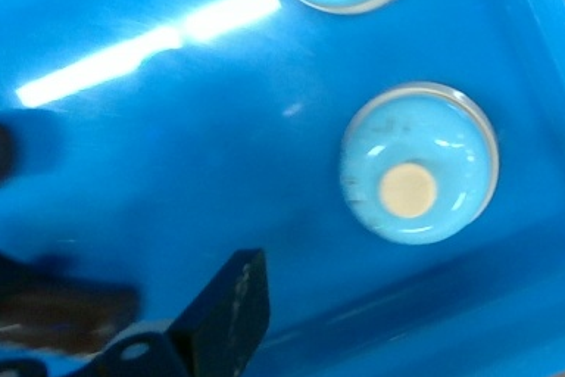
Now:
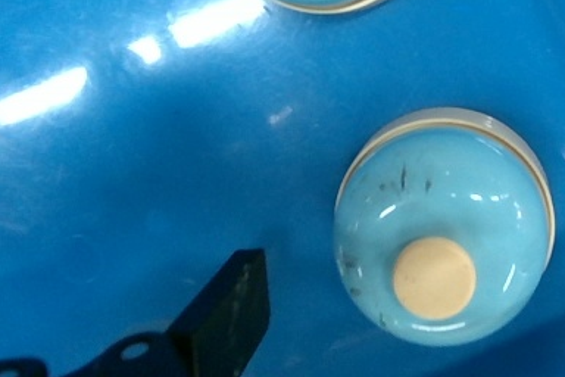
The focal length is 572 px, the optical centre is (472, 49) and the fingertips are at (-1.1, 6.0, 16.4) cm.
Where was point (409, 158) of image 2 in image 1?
[395, 112]
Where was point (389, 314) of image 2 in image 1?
[376, 217]
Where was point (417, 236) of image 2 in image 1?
[398, 163]
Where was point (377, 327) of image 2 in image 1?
[367, 230]
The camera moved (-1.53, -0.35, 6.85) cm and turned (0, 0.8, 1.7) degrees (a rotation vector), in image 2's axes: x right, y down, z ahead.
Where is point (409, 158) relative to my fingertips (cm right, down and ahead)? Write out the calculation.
In image 1: (395, 112)
Lens distortion: small
With the camera's turn undone = (395, 112) rotated by (0, -0.8, -1.7) degrees = (389, 115)
Parallax in y = 115 - 158 = -43 px
Pixels from centre = 115 - 49 = 66 px
Depth = (focal length * move down - pixels from centre * move ahead) / parallax = (572 * (-0.35) - 66 * 6.85) / (-43) = (-200.2 - 452.1) / (-43) = -652.3 / (-43) = 15.2 cm
Right of the camera = (x - centre x) * depth / focal length = (409 - 472) * 15.2 / 572 = -1.7 cm
Down from the camera = (y - centre y) * depth / focal length = (158 - 49) * 15.2 / 572 = 2.9 cm
Offset = (right, down, depth) - fingertips = (-1.7, 2.9, 15.2) - (-1.1, 6.0, 16.4) = (-0.6, -3.1, -1.2) cm
Between the fingers? no
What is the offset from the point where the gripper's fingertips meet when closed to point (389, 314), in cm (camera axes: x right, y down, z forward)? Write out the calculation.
In image 1: (376, 217)
Lens distortion: small
With the camera's turn undone = (376, 217) rotated by (0, -0.8, -1.7) degrees = (373, 220)
Parallax in y = 220 - 314 = -94 px
Pixels from centre = 220 - 49 = 171 px
Depth = (focal length * move down - pixels from centre * move ahead) / parallax = (572 * (-0.35) - 171 * 6.85) / (-94) = (-200.2 - 1171.35) / (-94) = -1371.55 / (-94) = 14.6 cm
Right of the camera = (x - centre x) * depth / focal length = (389 - 472) * 14.6 / 572 = -2.1 cm
Down from the camera = (y - centre y) * depth / focal length = (314 - 49) * 14.6 / 572 = 6.8 cm
Offset = (right, down, depth) - fingertips = (-2.1, 6.8, 14.6) - (-1.1, 6.0, 16.4) = (-1.0, 0.8, -1.8) cm
Between the fingers? yes
